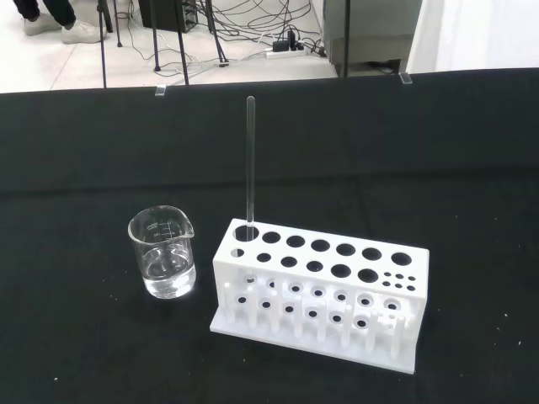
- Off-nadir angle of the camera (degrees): 49
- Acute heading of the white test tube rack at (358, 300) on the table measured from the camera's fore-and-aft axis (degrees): 74
